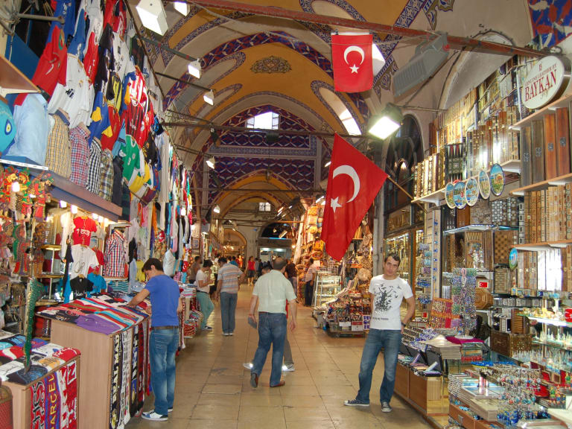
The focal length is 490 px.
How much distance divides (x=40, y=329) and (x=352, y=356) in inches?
167

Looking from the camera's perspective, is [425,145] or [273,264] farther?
[425,145]

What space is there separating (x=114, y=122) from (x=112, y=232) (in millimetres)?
1259

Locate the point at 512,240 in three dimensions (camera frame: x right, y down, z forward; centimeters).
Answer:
(197, 22, 424)

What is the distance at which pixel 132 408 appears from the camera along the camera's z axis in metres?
3.66

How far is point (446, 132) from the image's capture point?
5.96m

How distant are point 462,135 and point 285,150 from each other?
1315cm

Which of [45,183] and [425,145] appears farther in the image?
[425,145]

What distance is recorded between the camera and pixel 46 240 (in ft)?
12.9

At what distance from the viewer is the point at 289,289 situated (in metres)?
4.87

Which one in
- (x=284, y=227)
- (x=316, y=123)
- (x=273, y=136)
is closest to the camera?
(x=273, y=136)

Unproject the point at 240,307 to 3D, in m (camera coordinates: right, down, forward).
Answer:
(-1.15, 2.39, 12.46)

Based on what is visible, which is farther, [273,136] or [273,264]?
[273,136]

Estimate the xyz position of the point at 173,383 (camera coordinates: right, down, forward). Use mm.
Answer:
(-903, 1366, 3922)

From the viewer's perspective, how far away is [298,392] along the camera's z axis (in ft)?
15.2

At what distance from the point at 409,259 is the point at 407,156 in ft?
5.75

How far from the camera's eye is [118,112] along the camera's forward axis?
4.48 metres

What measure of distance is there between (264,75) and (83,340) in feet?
33.1

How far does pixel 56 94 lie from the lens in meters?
3.08

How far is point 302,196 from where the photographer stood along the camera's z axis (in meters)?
18.6

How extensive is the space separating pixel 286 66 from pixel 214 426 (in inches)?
368

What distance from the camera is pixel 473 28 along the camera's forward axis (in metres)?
5.42

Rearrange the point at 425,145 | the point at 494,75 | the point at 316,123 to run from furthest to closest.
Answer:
1. the point at 316,123
2. the point at 425,145
3. the point at 494,75
